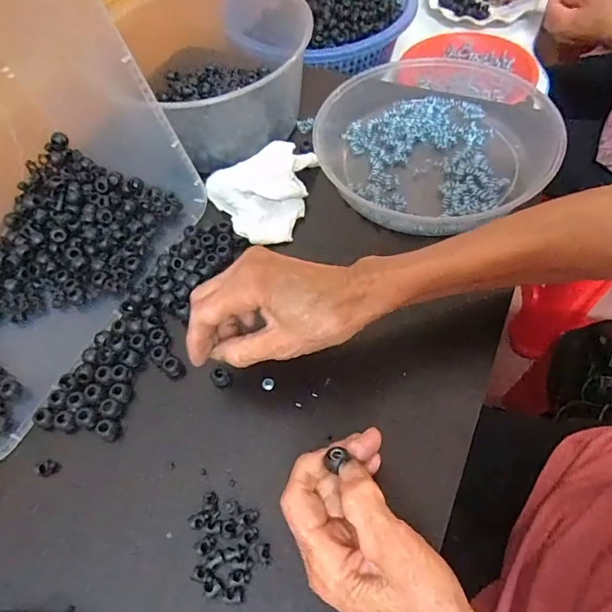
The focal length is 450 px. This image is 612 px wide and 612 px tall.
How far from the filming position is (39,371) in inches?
14.52

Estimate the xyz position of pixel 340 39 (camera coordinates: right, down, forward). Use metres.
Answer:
(0.049, -0.382, 0.640)

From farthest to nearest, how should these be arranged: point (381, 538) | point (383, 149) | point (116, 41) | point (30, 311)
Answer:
point (383, 149) → point (30, 311) → point (116, 41) → point (381, 538)

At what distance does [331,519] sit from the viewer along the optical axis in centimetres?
25.3

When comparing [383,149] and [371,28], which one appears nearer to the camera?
[383,149]

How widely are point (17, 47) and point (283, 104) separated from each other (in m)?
0.244

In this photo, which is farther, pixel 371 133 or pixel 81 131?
pixel 371 133

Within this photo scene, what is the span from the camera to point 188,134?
440mm

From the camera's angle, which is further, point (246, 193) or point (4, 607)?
point (246, 193)

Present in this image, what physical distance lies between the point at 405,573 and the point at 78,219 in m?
0.399

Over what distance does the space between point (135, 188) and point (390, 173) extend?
258mm

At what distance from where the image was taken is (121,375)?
0.351m

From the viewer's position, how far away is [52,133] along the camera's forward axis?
436 millimetres

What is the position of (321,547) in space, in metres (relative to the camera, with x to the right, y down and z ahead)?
(0.008, 0.127, 0.235)

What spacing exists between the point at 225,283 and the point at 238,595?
191 mm

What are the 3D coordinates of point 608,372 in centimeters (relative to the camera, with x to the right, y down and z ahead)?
(47.3, 10.4, 69.7)

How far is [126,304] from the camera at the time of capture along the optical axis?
0.386 metres

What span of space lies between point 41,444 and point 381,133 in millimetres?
427

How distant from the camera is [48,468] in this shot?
1.067 ft

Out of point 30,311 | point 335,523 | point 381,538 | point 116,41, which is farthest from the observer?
point 30,311

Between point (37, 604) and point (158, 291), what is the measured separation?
0.757ft

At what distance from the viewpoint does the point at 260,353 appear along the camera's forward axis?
288 mm

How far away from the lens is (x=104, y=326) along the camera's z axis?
382mm
